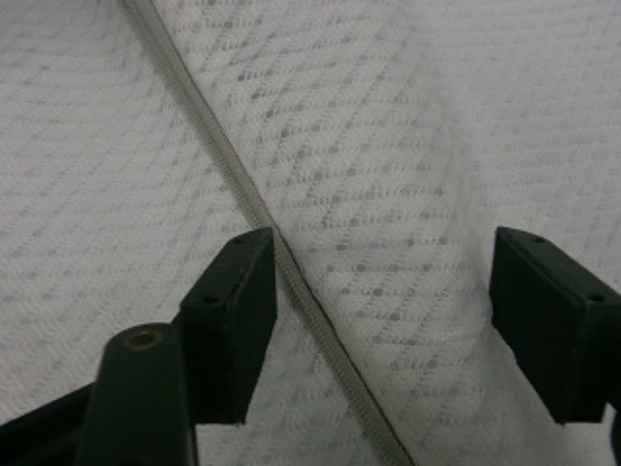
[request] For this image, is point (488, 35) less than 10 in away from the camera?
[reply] yes
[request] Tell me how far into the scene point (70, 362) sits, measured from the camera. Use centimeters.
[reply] approximately 11 cm
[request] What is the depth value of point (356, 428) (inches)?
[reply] approximately 4 in
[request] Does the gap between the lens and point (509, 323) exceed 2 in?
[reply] yes
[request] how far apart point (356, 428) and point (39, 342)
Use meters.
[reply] approximately 0.08 m
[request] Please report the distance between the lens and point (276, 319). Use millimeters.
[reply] approximately 94 mm
